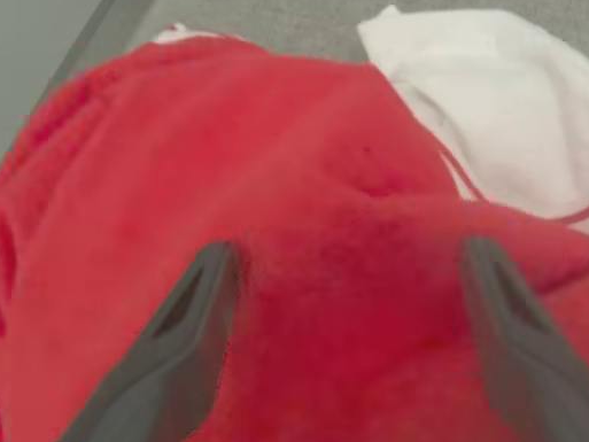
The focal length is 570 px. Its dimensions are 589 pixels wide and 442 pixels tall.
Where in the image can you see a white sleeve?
(518,108)

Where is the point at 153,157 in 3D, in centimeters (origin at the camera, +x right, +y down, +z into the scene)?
(-3.8, -1.8, 16.2)

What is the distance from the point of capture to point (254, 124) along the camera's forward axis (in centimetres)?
15.9

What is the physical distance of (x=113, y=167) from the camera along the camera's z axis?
0.550 ft

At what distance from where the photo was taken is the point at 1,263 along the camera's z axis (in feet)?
0.591

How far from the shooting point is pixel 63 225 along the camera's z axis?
168mm

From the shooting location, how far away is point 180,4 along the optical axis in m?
0.257

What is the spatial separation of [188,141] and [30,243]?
5.5cm

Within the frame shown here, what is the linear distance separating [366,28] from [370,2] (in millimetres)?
19

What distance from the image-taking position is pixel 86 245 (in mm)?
160

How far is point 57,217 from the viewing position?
17.0 centimetres

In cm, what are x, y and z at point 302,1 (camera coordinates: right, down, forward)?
(0.4, -9.2, 23.6)

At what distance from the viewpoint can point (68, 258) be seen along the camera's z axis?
16.1 centimetres
